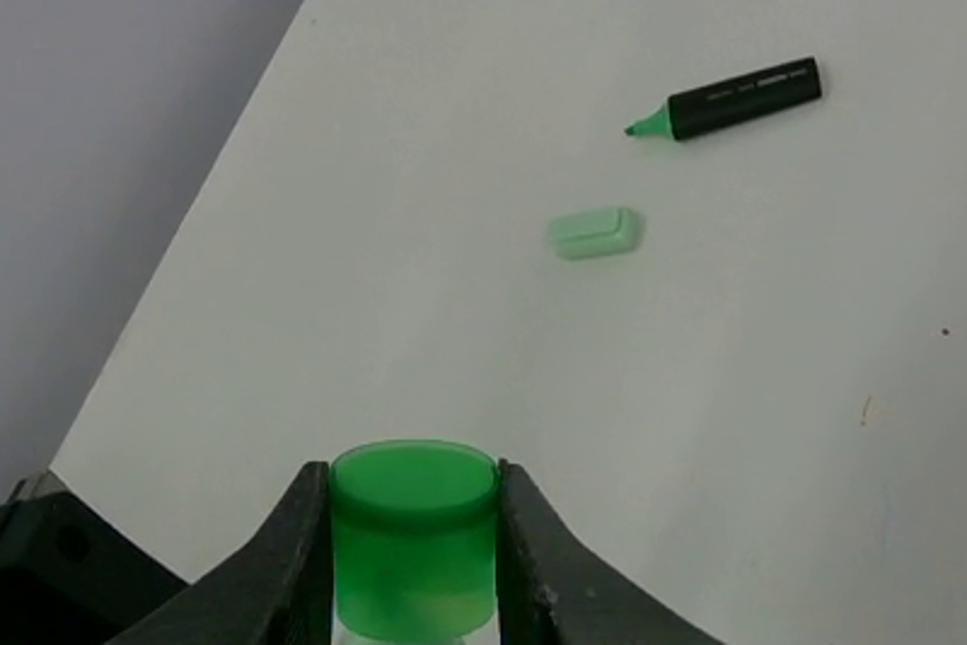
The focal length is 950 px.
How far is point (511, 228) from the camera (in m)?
0.54
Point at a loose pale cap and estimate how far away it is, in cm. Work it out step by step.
Location: (591, 230)
Endpoints: (547, 241), (640, 227)
Span in pixels = √((640 - 547)² + (241 - 227)²) = 94 px
True span ≈ 4.9 cm
Depth = focal length × true span / span in pixels = 950 × 4.9 / 94 = 49.5 cm
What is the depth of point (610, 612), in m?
0.09
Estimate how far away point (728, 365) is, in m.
0.43
